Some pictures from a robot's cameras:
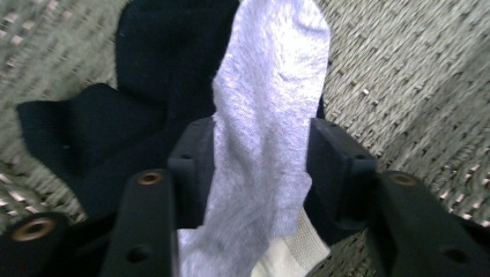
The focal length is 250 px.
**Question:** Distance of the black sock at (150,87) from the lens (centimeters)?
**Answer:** About 13.8 centimeters

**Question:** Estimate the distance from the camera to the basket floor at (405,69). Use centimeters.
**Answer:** About 15.7 centimeters

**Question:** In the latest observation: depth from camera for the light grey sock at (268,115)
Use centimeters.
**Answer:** About 11.5 centimeters

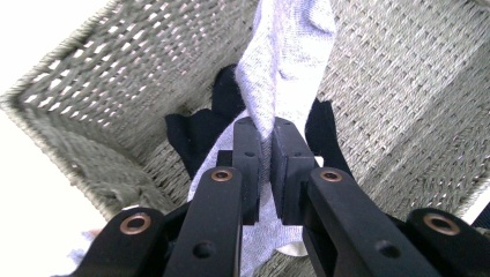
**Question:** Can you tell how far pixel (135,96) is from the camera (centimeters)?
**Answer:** About 23.9 centimeters

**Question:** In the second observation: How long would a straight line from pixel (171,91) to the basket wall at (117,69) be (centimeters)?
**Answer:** About 7.1 centimeters

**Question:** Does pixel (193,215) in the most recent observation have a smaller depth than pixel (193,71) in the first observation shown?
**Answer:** Yes

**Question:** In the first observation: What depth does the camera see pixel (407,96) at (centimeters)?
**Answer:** About 15.9 centimeters

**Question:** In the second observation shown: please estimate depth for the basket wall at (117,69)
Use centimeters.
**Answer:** About 19.5 centimeters

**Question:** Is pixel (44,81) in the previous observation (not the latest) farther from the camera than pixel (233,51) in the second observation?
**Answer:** No

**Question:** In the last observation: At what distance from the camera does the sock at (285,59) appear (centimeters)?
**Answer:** About 12.6 centimeters

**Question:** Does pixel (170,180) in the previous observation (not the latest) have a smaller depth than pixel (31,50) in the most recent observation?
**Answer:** Yes

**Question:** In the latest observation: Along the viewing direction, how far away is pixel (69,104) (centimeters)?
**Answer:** About 18.4 centimeters

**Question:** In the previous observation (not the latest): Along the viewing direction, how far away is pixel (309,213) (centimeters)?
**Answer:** About 13.5 centimeters

